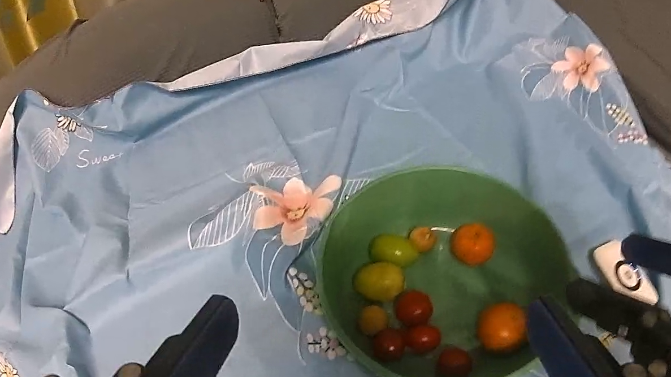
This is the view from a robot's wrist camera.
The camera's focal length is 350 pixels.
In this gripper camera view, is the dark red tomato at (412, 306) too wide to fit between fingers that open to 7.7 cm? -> No.
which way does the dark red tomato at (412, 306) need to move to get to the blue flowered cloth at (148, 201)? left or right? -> Left.
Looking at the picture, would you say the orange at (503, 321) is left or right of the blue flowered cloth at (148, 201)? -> Right.
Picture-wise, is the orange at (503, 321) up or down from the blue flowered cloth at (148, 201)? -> Down.
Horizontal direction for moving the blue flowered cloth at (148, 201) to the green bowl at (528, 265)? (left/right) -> Right.
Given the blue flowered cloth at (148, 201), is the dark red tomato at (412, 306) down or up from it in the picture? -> Down.
